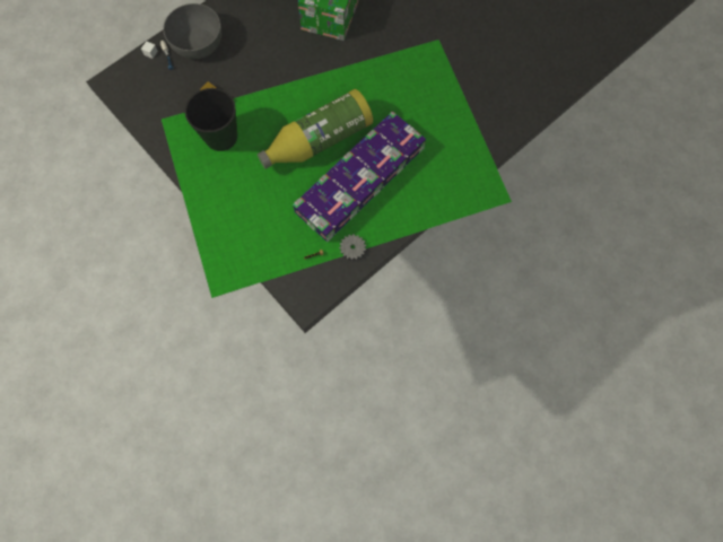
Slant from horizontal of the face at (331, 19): 90 deg
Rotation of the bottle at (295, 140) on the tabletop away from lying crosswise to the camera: 32 deg
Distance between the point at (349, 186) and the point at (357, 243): 3.9in
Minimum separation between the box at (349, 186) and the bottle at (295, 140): 0.5in
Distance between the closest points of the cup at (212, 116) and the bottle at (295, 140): 2.3in
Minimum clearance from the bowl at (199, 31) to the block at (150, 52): 1.1in
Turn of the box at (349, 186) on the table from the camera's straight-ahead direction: 42 deg
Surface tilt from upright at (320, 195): 90 deg
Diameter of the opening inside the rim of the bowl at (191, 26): 4.1in
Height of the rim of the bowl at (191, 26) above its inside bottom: 1.8in
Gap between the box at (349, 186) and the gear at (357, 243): 0.7in
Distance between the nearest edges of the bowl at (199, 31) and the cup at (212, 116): 4.7in
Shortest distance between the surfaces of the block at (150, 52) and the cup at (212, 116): 7.4in
